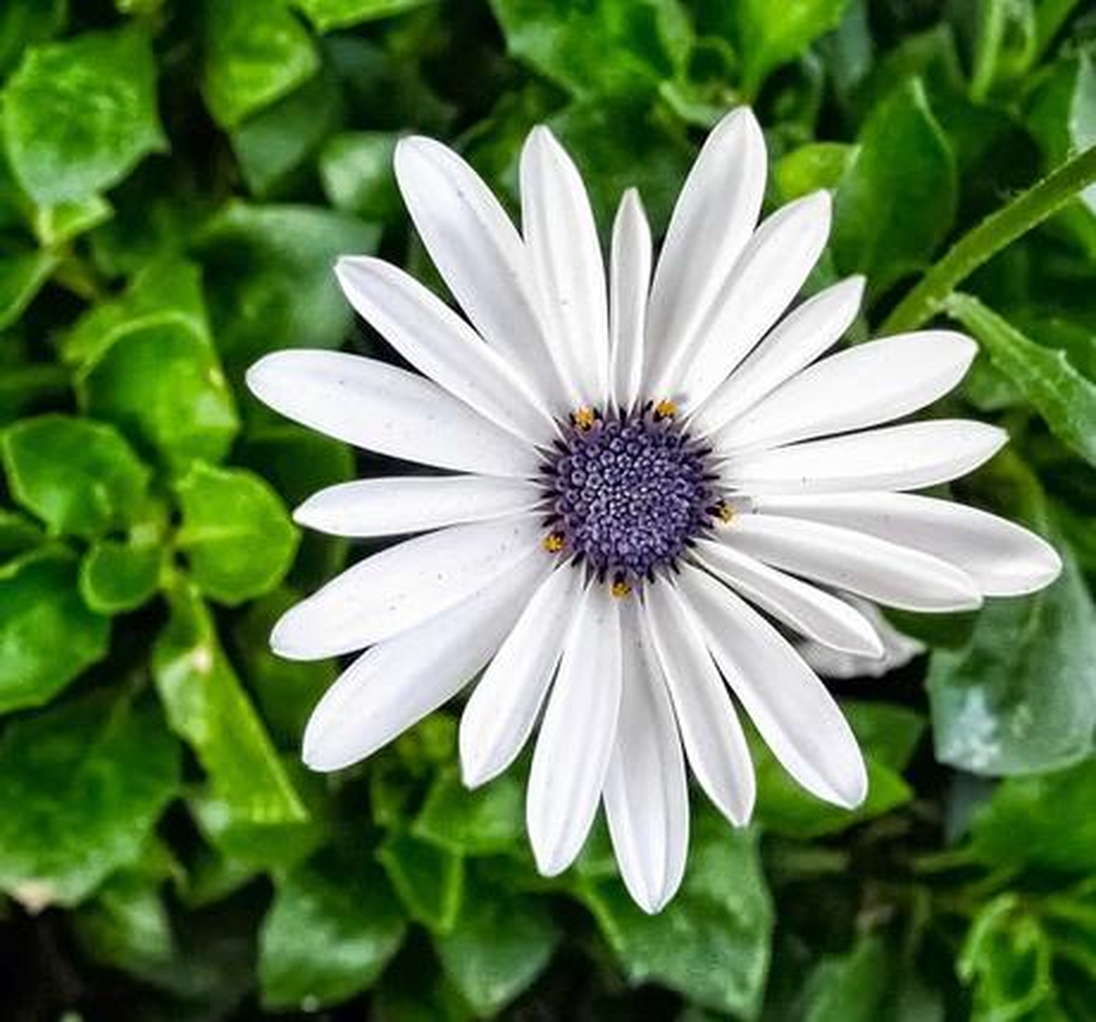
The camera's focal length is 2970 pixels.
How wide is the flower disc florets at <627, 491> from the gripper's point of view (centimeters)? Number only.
1.4
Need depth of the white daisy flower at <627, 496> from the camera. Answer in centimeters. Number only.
24.2
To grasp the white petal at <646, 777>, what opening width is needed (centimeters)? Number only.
0.6
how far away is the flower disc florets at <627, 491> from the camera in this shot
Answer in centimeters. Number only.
24.3
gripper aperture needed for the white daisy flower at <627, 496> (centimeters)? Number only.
5.9
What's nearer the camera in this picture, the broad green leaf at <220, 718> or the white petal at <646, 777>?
white petal
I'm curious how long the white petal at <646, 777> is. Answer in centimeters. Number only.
2.4
